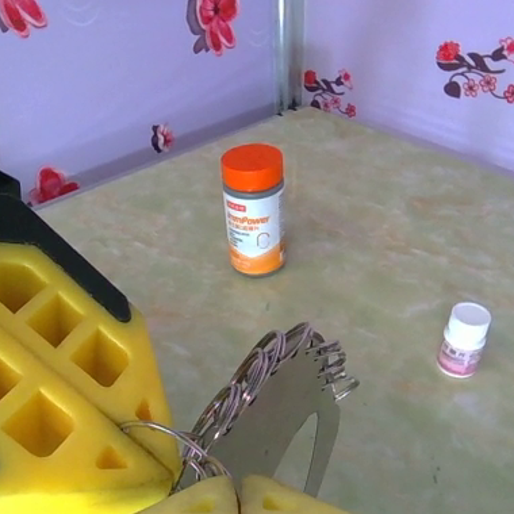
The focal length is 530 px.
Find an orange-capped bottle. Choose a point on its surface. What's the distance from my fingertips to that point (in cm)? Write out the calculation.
Where the fingertips would meet: at (239, 504), depth: about 9.3 cm
Orange-capped bottle: at (254, 185), depth: about 42.3 cm
Ahead = object depth - fingertip depth = 42.3 - 9.3 = 33.0 cm
Right of the fingertips: about 1.9 cm
Down from the fingertips: about -12.7 cm
Total distance = sqrt(ahead^2 + right^2 + down^2) = sqrt(33.0^2 + 1.9^2 + (-12.7)^2) = 35.4 cm
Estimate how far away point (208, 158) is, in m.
0.68
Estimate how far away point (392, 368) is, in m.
0.39
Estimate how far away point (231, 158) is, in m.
0.44
